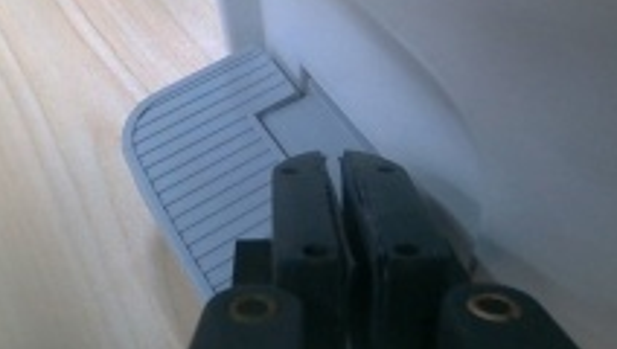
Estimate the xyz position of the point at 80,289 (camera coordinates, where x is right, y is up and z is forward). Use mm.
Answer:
(-51, -26, 139)

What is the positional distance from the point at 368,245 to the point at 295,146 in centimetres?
5.6

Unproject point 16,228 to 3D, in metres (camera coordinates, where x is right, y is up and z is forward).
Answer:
(-0.070, -0.013, 0.147)

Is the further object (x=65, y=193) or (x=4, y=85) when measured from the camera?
(x=4, y=85)

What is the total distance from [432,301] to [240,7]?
9.8cm

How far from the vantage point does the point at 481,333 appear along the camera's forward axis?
67 millimetres

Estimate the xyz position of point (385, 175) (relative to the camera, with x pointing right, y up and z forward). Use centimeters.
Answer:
(1.2, 0.0, 9.9)

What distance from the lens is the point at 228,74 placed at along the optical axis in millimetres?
154

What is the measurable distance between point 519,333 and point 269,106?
0.301 feet

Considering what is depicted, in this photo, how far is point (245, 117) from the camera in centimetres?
14.4

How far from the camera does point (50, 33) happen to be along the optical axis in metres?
0.185

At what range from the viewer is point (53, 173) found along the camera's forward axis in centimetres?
15.6

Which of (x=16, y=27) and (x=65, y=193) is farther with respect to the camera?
(x=16, y=27)

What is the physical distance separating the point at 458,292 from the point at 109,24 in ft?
0.489

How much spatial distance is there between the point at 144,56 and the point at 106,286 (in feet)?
0.234

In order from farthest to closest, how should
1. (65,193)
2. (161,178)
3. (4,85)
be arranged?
(4,85) > (65,193) > (161,178)

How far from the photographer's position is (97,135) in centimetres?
16.3

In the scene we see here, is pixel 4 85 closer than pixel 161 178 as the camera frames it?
No

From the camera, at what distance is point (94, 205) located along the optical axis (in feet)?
0.496

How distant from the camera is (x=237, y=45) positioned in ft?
0.541

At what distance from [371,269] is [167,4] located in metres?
0.136

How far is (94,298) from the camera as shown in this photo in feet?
0.452

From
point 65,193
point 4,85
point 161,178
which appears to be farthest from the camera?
point 4,85
